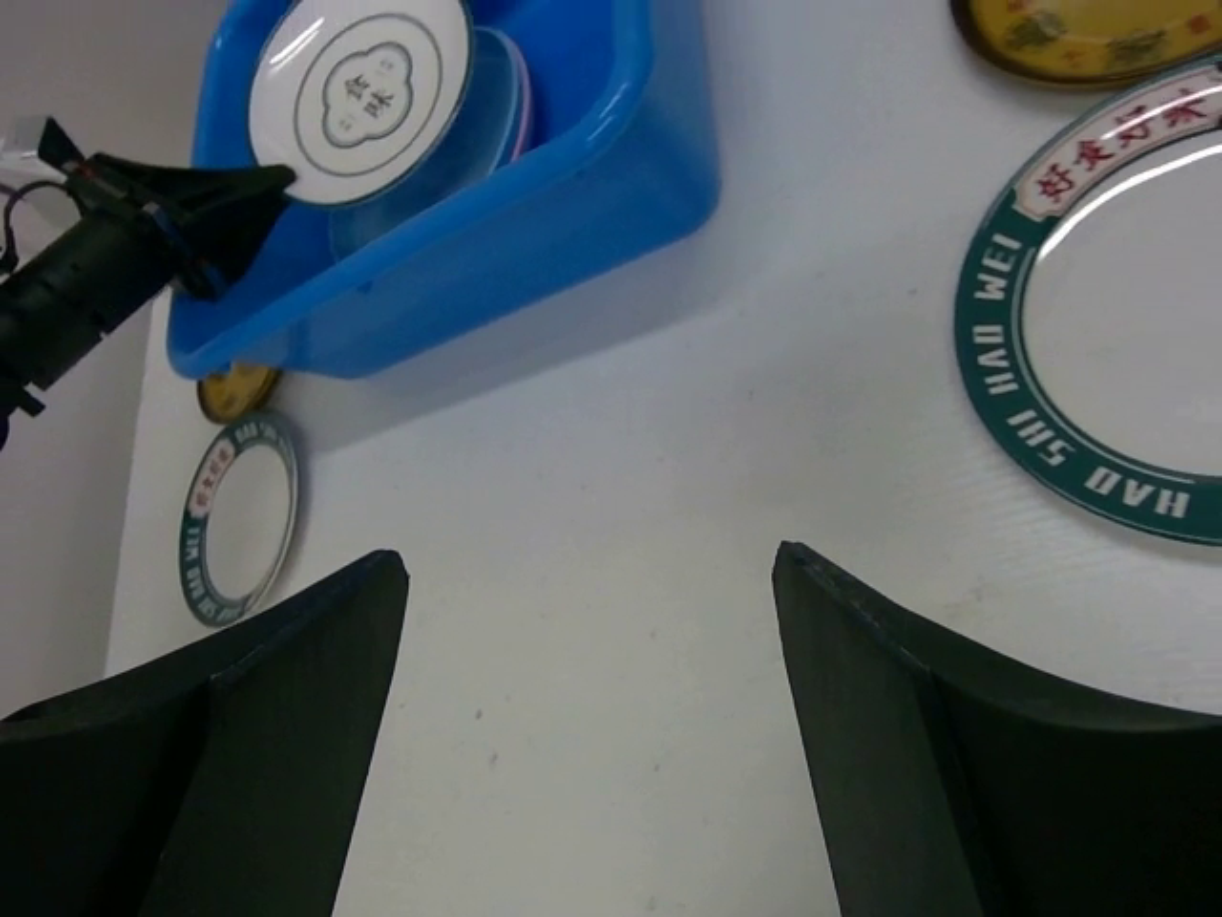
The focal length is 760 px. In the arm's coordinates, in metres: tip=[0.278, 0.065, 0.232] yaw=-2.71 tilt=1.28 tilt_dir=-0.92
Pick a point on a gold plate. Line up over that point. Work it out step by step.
Gold plate: at (1066, 42)
Spot straight below the gripper: (908, 642)
Offset right in the image ≈ 0.103 m
Offset up in the image ≈ 0.235 m
Image right, in the arm's axes = (cos(yaw), sin(yaw)) = (cos(-2.71), sin(-2.71)) = (-0.908, -0.418)
Image up, in the arm's axes = (-sin(yaw), cos(yaw)) = (0.418, -0.908)
Move = offset right × image right + offset up × image up = 0.103 × (-0.908, -0.418) + 0.235 × (0.418, -0.908) = (0.005, -0.256) m
New position = tip + move = (0.278, 0.065) + (0.005, -0.256) = (0.283, -0.191) m
Distance to move = √(0.005² + (-0.256)²) = 0.256 m
Lined up before the move (within 0.02 m)? 0.256 ≥ 0.02, so no
